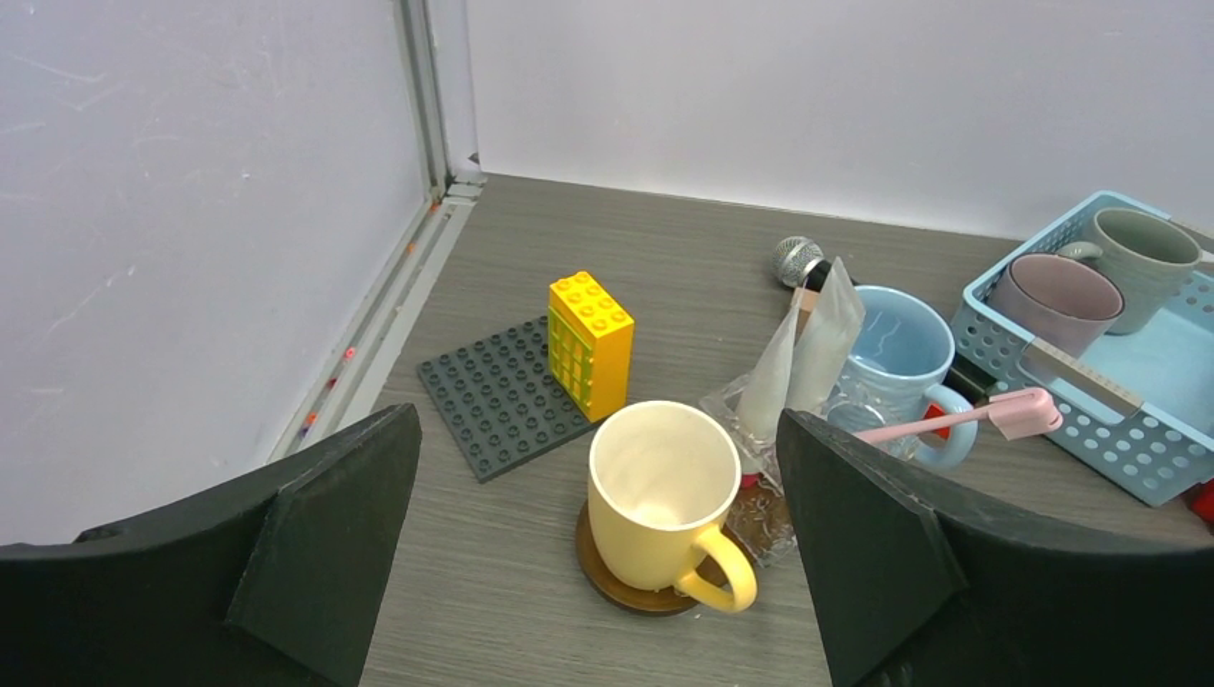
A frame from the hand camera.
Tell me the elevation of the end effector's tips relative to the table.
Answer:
Approximately 0.285 m.
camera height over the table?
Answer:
Approximately 0.405 m.
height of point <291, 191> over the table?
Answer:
Approximately 0.121 m.
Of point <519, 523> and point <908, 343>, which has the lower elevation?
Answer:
Point <519, 523>.
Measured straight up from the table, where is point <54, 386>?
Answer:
Approximately 0.147 m.
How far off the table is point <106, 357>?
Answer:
Approximately 0.137 m.
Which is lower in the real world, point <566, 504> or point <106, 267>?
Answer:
Point <566, 504>.
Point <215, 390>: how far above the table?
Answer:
Approximately 0.051 m.
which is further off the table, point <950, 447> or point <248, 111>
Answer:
Point <248, 111>.
